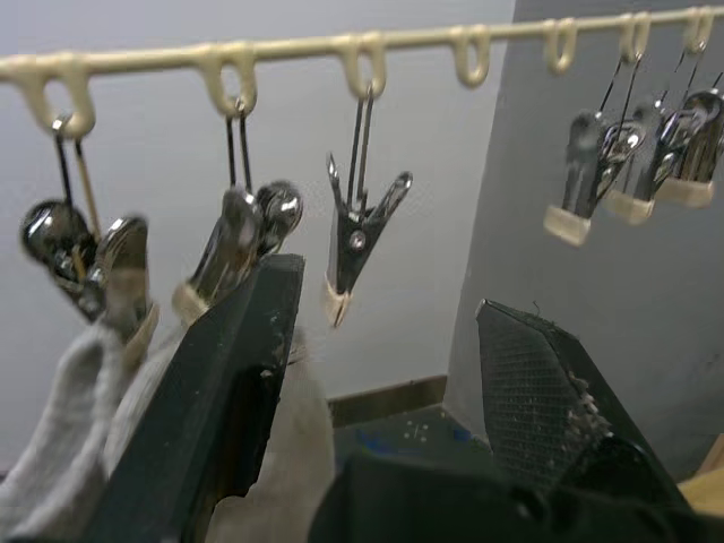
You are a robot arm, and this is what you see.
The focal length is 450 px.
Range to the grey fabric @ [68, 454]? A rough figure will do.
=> It's 11 centimeters away.
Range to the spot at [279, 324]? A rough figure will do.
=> It's 7 centimeters away.
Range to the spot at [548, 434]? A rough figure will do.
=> It's 7 centimeters away.
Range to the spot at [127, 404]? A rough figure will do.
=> It's 10 centimeters away.
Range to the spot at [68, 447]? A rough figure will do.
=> It's 11 centimeters away.
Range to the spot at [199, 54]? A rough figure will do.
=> It's 15 centimeters away.
